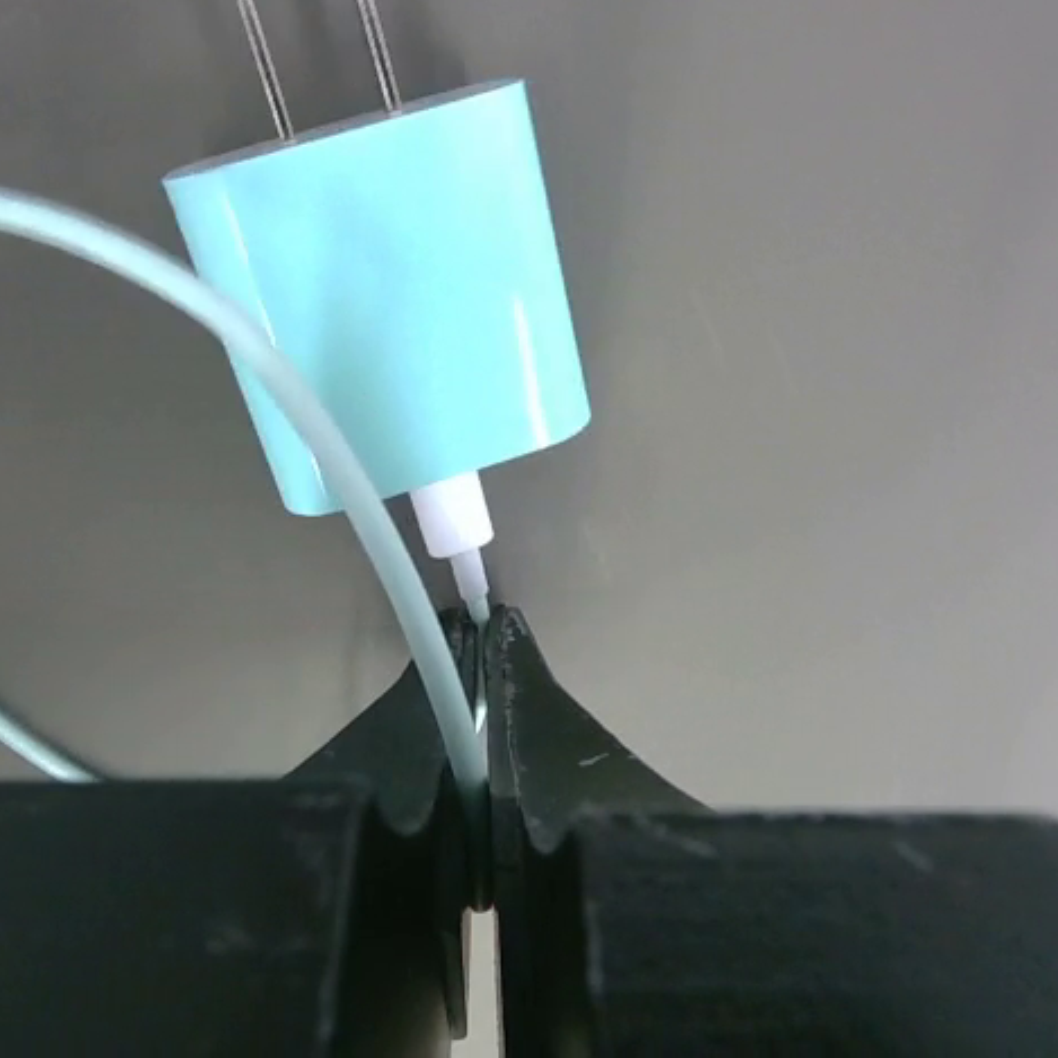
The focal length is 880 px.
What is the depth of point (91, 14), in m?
0.10
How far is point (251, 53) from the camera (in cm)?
10.9
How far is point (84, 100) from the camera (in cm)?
10.7
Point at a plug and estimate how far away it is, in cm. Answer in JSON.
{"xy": [382, 240], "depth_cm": 9.6}
